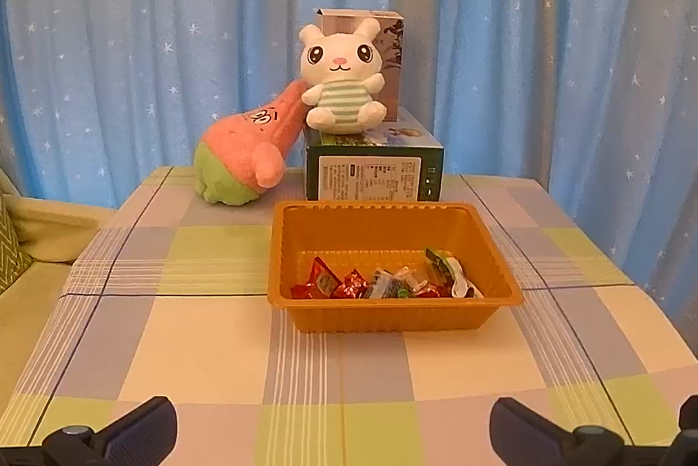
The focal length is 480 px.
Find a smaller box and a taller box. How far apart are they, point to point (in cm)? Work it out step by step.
Smaller box: pixel (391, 162), depth ~ 69.2 cm
Taller box: pixel (387, 42), depth ~ 71.5 cm
Gap across the image ~ 21.4 cm
Depth gap = 71.5 - 69.2 = 2.3 cm
Straight-line distance = sqrt(gap across the image**2 + depth gap**2) = sqrt(21.4**2 + 2.3**2) = 21.5 cm
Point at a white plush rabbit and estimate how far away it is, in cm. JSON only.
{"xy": [341, 66], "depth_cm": 65.3}
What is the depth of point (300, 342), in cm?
52.2
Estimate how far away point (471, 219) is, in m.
0.625
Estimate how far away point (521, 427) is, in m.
0.114
